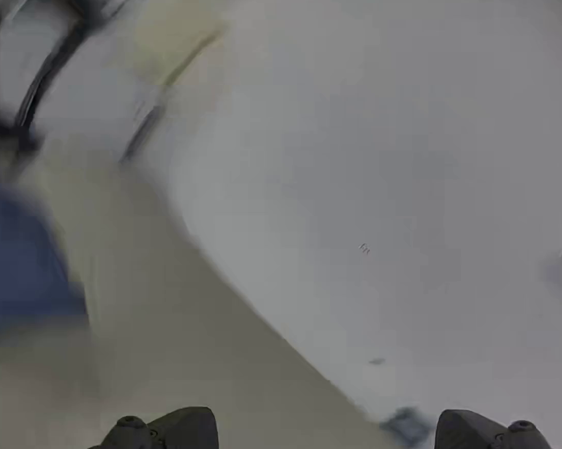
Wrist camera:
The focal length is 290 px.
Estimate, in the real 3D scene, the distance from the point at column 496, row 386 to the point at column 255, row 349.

about 944 millimeters

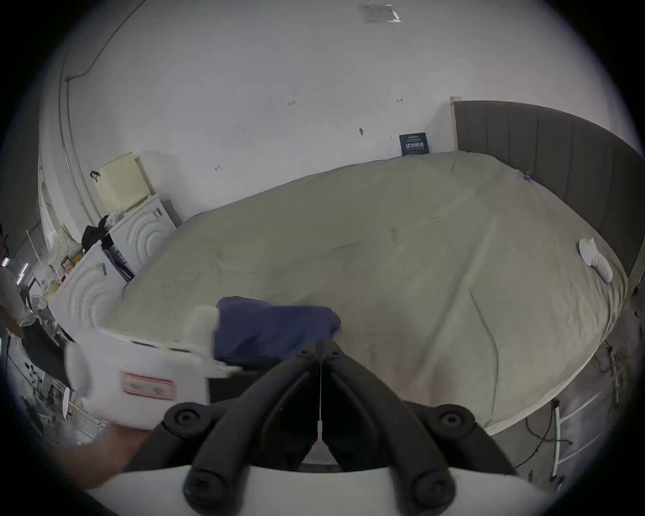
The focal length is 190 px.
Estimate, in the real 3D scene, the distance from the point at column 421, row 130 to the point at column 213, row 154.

about 1358 millimeters

